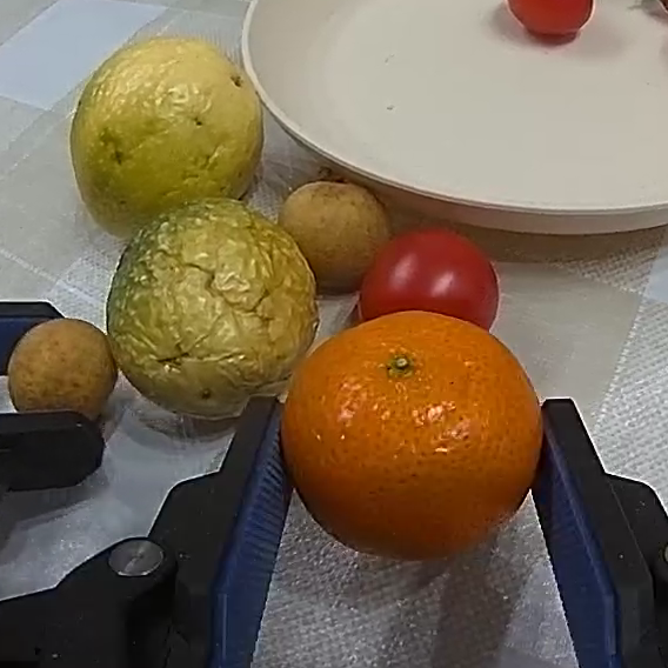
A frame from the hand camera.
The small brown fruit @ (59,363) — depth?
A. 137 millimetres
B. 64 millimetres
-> A.
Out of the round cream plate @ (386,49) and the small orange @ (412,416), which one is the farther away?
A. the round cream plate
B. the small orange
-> A.
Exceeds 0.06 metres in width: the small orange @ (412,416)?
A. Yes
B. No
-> B.
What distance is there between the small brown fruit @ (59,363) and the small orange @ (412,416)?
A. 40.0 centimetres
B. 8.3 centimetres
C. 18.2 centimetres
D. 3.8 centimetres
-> B.
